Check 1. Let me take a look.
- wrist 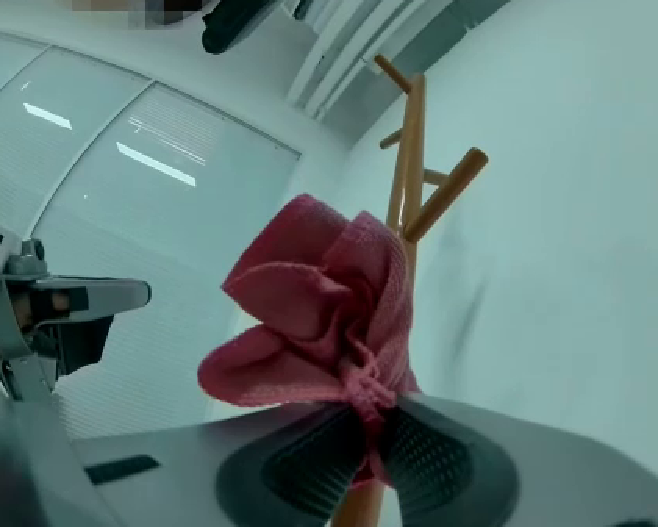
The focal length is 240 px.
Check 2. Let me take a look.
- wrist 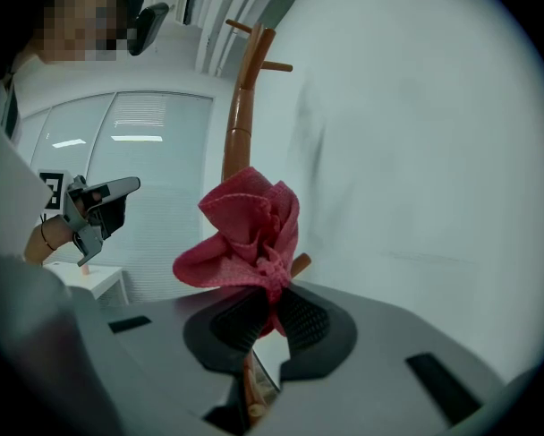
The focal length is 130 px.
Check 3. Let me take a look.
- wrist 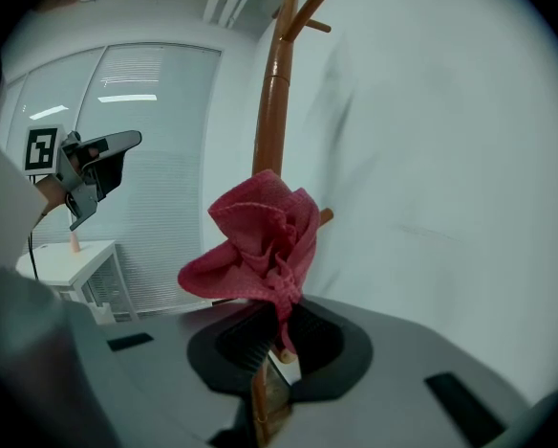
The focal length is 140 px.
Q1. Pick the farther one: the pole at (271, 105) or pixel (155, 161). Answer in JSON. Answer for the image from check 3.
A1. {"value": "pixel (155, 161)"}

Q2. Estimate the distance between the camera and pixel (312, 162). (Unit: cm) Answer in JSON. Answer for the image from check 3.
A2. {"value_cm": 39.7}

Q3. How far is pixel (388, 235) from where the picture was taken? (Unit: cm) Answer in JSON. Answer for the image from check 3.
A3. {"value_cm": 23.5}

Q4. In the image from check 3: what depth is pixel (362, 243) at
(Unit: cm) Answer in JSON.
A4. {"value_cm": 28.5}

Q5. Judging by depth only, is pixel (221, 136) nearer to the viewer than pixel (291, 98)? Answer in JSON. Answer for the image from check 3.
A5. {"value": false}

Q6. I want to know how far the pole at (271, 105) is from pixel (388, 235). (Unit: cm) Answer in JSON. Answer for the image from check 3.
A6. {"value_cm": 28.4}

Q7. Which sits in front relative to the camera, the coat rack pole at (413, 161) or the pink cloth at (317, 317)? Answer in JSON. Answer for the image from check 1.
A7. {"value": "pink cloth"}

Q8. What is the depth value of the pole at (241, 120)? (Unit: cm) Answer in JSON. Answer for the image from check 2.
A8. {"value_cm": 14.1}

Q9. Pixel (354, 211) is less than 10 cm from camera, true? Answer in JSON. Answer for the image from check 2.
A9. {"value": false}

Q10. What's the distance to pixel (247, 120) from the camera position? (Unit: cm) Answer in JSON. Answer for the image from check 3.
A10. {"value_cm": 82.6}

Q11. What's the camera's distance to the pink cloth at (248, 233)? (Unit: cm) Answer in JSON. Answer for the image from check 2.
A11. {"value_cm": 10.1}

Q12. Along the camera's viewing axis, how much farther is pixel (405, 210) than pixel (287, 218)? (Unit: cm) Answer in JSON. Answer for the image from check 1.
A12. {"value_cm": 9.3}

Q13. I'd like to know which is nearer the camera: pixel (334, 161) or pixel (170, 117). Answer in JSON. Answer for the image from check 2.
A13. {"value": "pixel (334, 161)"}

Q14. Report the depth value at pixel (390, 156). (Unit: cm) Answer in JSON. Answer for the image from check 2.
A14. {"value_cm": 17.3}

